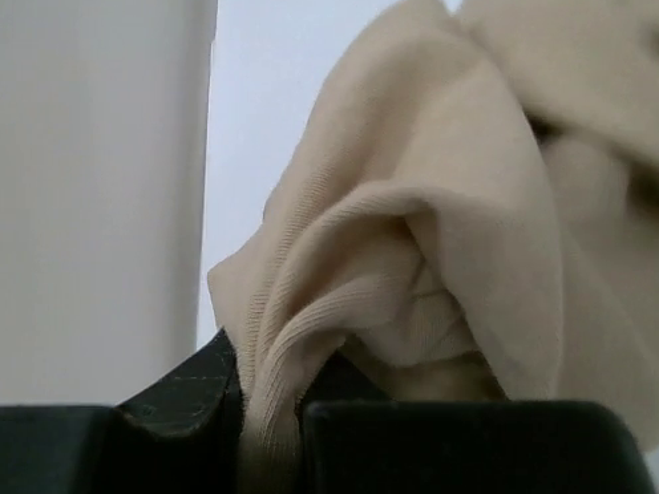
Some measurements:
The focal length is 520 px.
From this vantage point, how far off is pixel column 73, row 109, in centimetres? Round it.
46 centimetres
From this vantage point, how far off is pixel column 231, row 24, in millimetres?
486 millimetres
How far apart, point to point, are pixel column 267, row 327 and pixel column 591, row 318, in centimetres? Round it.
11 centimetres
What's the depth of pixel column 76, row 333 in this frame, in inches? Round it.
20 inches
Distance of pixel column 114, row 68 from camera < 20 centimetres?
no
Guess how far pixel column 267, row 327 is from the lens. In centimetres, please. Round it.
9 centimetres
